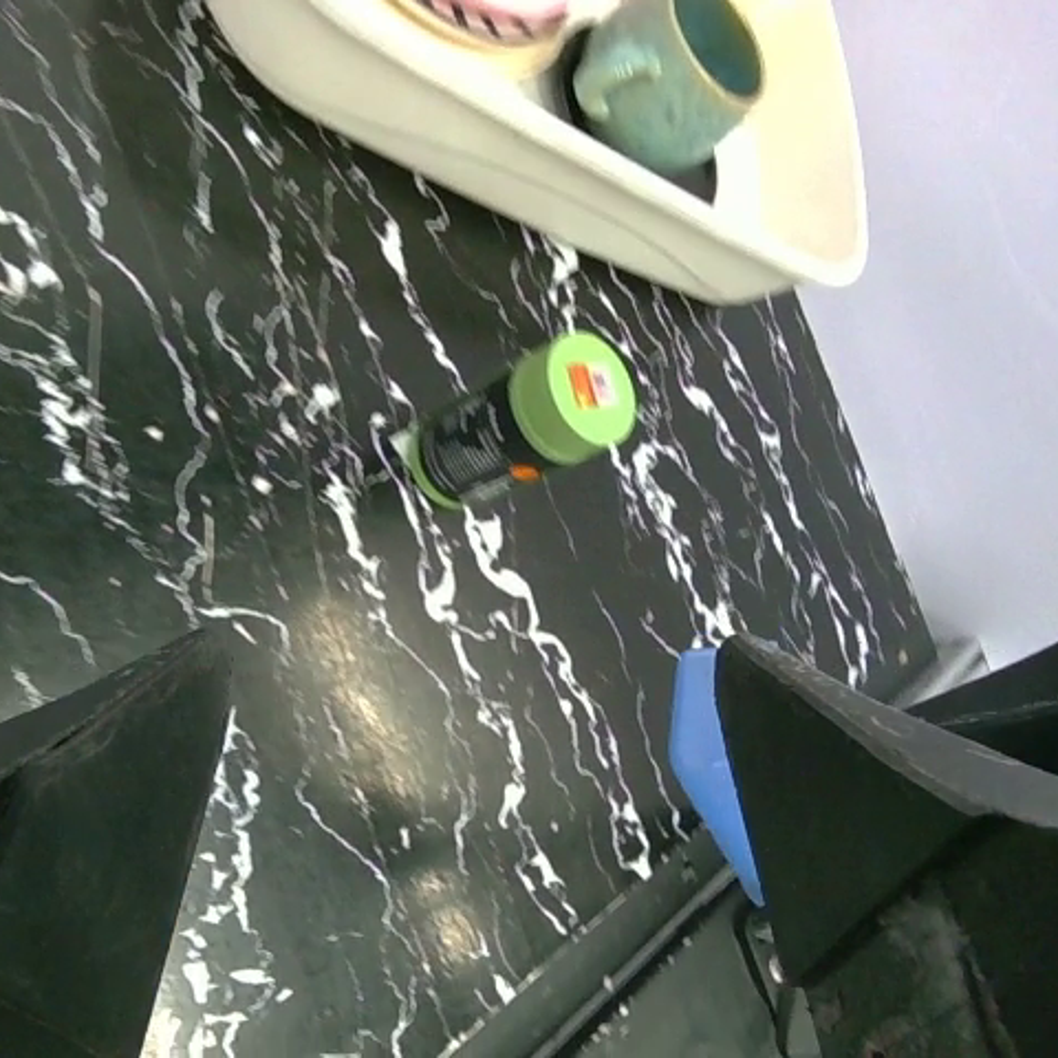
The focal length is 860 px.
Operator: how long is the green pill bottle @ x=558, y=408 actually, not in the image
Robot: 4.5in
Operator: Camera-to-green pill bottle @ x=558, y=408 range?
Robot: 13.3in
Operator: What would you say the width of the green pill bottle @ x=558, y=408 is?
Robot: 1.8in
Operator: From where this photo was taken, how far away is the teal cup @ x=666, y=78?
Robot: 19.5in
